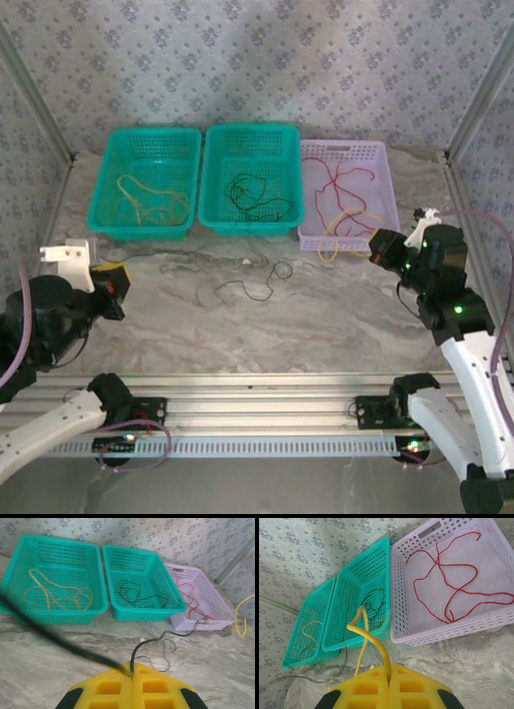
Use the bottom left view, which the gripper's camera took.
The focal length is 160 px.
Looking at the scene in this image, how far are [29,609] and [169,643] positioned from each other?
0.464 m

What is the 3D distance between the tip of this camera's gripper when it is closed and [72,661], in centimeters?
37.1

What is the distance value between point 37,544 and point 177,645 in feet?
2.015

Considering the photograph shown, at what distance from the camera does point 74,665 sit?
1.353 ft

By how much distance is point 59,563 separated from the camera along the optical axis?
0.620m

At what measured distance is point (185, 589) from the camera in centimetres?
78.0

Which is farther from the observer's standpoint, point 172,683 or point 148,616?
point 148,616

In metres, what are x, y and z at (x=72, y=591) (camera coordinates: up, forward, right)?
(0.083, 0.567, -0.206)

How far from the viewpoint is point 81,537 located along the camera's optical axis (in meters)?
0.615

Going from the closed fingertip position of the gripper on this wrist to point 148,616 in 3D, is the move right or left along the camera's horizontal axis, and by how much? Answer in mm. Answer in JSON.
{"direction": "right", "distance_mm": 65}

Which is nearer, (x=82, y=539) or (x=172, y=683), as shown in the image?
(x=172, y=683)

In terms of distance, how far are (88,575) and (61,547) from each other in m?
0.138

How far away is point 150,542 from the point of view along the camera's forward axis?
699 mm

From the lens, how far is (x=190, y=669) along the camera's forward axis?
50.3 centimetres

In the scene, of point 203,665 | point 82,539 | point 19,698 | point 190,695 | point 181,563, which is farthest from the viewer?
point 181,563

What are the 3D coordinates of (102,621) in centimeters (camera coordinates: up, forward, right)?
(-2.5, 52.5, -9.1)

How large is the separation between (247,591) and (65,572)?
91.4 cm

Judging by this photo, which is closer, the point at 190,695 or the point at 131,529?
the point at 190,695

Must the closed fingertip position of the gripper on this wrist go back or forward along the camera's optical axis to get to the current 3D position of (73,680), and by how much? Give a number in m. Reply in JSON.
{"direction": "forward", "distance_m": 0.294}

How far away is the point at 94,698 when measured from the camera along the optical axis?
0.194 ft

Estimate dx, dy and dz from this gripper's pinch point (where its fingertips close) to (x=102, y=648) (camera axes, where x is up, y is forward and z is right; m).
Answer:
(-0.069, 0.371, -0.081)

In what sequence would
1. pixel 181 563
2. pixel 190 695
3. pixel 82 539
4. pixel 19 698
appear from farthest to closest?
1. pixel 181 563
2. pixel 82 539
3. pixel 19 698
4. pixel 190 695

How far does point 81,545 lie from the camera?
0.595m

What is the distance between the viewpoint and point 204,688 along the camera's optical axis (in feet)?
1.555

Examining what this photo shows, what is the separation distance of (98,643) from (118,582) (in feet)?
1.001

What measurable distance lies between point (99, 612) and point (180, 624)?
0.299m

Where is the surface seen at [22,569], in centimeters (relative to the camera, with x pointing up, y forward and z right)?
(13.8, 48.1, -33.1)
